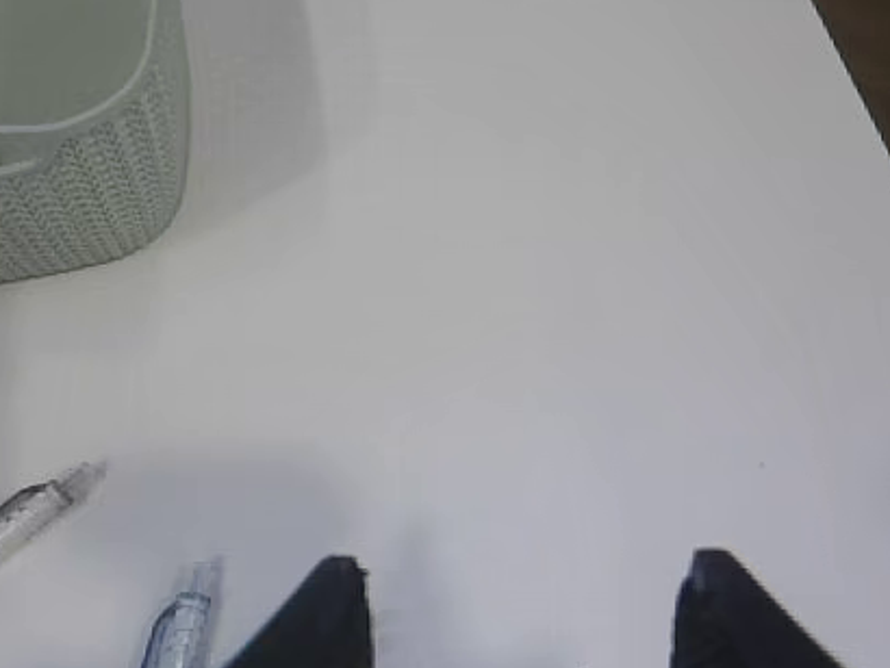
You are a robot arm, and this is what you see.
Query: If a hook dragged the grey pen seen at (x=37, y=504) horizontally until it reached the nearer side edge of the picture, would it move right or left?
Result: left
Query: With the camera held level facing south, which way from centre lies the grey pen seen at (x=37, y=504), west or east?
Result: east
